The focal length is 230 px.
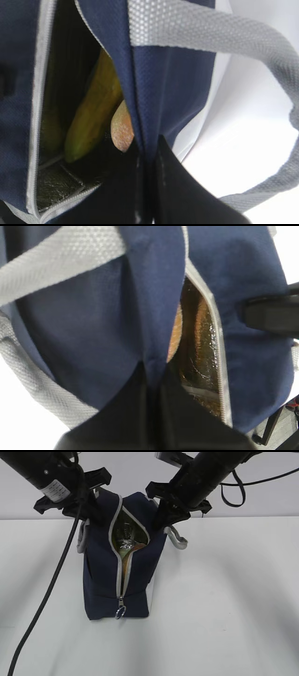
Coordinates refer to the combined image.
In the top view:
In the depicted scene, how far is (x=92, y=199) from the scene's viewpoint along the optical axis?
0.220 feet

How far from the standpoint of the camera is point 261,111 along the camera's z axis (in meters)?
0.249

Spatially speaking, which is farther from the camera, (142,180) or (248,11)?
(248,11)

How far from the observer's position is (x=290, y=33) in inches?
9.38

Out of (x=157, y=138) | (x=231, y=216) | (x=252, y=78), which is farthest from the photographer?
(x=252, y=78)

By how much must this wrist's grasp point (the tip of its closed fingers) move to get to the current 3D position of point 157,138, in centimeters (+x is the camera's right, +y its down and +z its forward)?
(0.4, -1.0, -1.7)

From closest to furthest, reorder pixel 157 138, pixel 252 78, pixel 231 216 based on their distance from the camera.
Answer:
1. pixel 231 216
2. pixel 157 138
3. pixel 252 78

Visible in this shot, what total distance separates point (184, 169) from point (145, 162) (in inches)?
0.68

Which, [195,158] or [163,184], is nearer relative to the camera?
[163,184]

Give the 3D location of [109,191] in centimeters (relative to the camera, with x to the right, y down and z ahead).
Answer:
(-1.3, 2.7, 7.1)

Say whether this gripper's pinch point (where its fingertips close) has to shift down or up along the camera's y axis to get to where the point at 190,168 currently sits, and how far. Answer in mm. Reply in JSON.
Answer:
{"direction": "down", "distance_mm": 57}

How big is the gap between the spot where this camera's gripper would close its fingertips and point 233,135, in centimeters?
17.1

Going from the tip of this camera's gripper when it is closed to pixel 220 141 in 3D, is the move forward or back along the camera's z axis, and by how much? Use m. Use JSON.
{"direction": "forward", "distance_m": 0.148}

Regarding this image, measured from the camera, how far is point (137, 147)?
0.102 metres

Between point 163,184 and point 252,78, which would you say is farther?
point 252,78

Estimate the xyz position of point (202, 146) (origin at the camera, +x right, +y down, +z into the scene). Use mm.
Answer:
(64, 52, 280)

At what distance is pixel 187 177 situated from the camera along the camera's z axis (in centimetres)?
8.0

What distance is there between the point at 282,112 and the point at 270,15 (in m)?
0.104

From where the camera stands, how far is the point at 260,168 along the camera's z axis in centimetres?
25.6

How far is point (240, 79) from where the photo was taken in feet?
0.816

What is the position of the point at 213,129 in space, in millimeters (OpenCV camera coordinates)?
(74, 30, 270)

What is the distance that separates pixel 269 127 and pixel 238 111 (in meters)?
0.035

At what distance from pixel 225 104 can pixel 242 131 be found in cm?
3.5

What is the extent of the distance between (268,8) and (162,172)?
0.239 metres

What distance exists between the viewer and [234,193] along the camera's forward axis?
0.893 feet

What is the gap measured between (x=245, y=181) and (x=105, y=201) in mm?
242

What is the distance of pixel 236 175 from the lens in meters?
0.269
